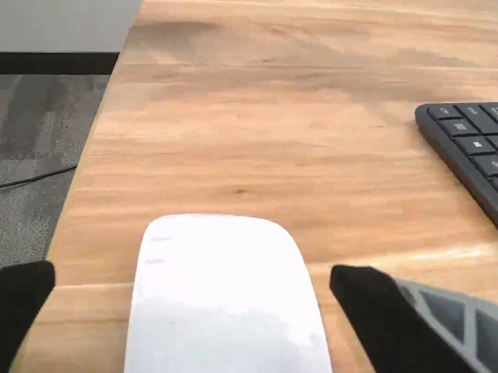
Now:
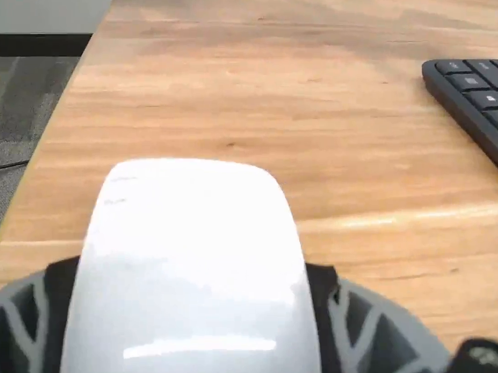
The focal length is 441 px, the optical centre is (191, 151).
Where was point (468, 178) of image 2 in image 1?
[453, 221]
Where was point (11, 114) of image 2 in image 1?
[13, 132]
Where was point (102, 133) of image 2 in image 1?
[123, 180]
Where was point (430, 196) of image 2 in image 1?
[419, 240]
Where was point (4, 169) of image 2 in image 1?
[8, 188]
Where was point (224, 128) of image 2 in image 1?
[233, 175]
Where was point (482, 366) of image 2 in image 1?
on the gripper
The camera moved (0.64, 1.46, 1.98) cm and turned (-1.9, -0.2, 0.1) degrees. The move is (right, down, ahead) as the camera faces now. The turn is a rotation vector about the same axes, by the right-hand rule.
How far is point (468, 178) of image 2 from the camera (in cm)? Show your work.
Same point in image 1: (453, 221)
Lens distortion: too large to triangulate
Depth by eye ≈ 17.7 cm
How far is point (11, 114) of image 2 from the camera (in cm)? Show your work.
Same point in image 1: (13, 132)
Lens distortion: small
With the camera's turn undone = (13, 132) rotated by (1.9, 0.2, -0.1) degrees = (14, 118)
Parallax in y = 118 - 114 = 4 px, too small to triangulate
Depth by eye ≈ 152.9 cm
